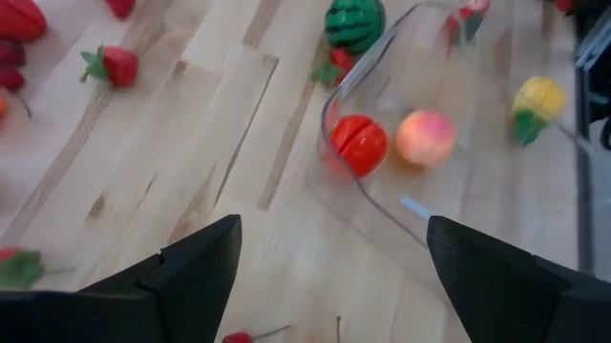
To center the strawberry located at <113, 63> on the gripper's axis, what sideways and vertical motion is required? -> Needs 17.3cm to the left and 5.6cm up to point at the strawberry located at <113, 63>.
Where is the red tomato located at <359, 138> left-right relative to the gripper fingers, and how far? -> Something like 3.0cm to the right.
How far is the red tomato located at <359, 138> from where the picture was taken? -> That's 24.8cm.
Is the round peach-coloured fruit located at <425, 131> inside 10cm of the manipulator's finger tips? Answer yes or no. -> No.
